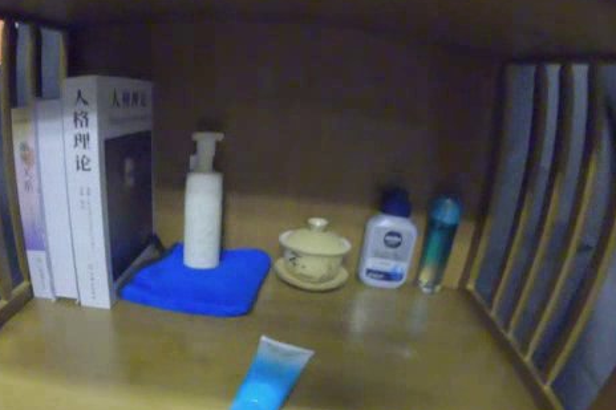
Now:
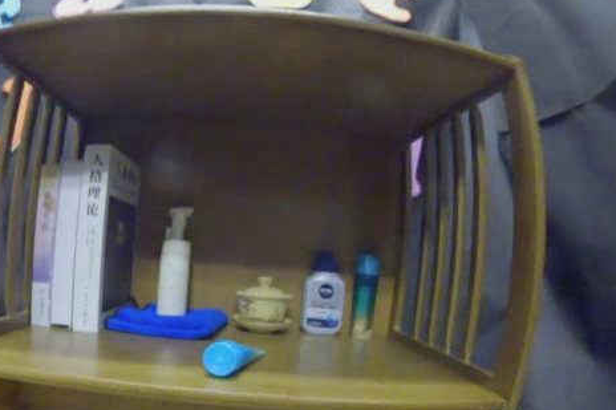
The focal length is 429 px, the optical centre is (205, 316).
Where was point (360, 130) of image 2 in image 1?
[438, 40]
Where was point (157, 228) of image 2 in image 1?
[179, 156]
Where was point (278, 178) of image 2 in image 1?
[335, 91]
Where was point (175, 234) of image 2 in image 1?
[202, 165]
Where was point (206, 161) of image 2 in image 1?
[237, 68]
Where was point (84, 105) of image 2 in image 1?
[65, 15]
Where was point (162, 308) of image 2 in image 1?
[190, 258]
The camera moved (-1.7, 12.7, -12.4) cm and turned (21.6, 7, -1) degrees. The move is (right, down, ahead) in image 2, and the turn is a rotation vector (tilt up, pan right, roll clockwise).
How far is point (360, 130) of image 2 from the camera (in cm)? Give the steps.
Match in image 1: (438, 40)
Lens distortion: too large to triangulate
Depth by eye ≈ 57.7 cm
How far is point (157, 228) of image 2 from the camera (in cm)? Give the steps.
Match in image 1: (179, 156)
Lens distortion: too large to triangulate
Depth by eye ≈ 65.8 cm
